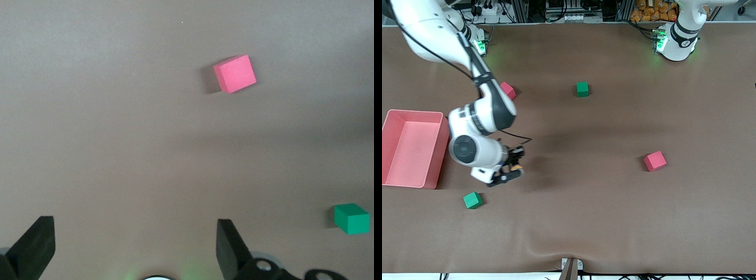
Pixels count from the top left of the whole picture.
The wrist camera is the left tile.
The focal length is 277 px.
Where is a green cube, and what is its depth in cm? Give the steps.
Position in the image: (351, 219)
Edge pixels: (351, 204), (351, 235)
Apparent span = 235 - 204 = 31 px
Physical span: about 7.2 cm
Distance = focal length * physical span / apparent span = 277 * 7.2 / 31 = 64.3 cm
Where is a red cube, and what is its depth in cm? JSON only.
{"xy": [234, 73], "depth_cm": 54.9}
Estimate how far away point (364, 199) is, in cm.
67.3
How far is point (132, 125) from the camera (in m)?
0.637
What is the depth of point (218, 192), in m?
0.672
